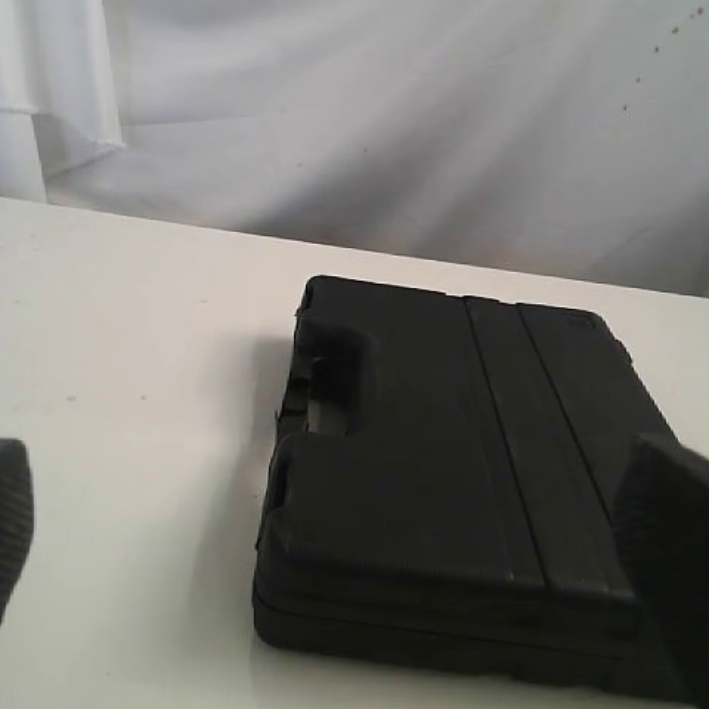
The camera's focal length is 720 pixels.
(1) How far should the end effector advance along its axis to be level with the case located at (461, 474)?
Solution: 19.3 centimeters
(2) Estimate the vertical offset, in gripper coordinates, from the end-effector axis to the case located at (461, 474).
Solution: down: 11.5 centimeters
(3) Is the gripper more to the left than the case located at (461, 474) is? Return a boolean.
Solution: true
